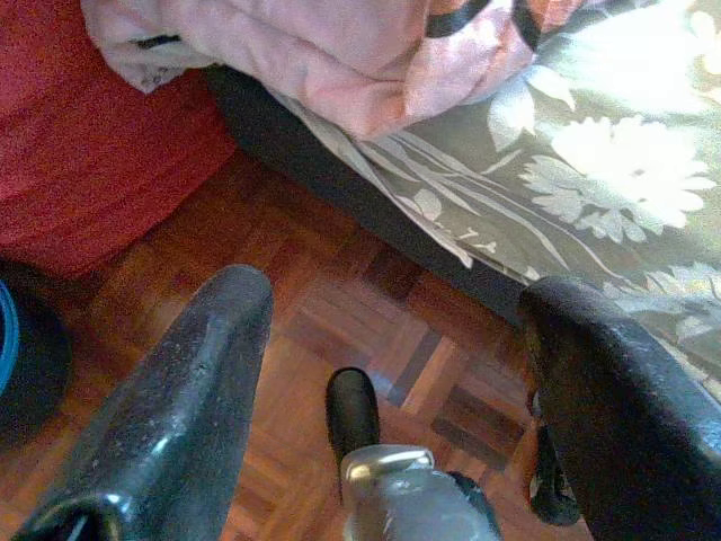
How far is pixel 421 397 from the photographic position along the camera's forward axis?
0.677 meters

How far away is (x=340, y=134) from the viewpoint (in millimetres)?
420

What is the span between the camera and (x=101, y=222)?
564mm

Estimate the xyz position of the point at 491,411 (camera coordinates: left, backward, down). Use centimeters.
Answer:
(-19.4, -68.0, 21.5)

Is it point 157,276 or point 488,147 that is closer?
point 488,147

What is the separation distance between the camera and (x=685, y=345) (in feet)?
1.291

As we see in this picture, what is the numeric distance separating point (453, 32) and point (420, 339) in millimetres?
512

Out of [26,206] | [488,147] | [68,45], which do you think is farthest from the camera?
[26,206]

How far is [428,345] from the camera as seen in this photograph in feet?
2.265

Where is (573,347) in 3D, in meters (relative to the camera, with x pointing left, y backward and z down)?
(-0.036, -0.078, 0.014)

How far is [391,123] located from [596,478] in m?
0.251

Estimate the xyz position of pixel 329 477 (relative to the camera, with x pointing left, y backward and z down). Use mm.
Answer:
(47, -646, 297)

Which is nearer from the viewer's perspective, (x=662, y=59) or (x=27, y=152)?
(x=662, y=59)

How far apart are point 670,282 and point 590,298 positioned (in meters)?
0.309

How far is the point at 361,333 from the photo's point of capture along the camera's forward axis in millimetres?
689

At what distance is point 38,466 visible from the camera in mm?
636

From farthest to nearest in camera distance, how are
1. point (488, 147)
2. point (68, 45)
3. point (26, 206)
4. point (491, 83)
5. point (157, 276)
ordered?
point (157, 276), point (26, 206), point (68, 45), point (488, 147), point (491, 83)

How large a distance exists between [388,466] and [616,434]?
0.913ft

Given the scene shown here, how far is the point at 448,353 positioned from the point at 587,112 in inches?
18.11

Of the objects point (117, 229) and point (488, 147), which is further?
point (117, 229)

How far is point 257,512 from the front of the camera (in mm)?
634

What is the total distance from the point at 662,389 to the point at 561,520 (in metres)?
0.721

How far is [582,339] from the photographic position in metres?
0.075
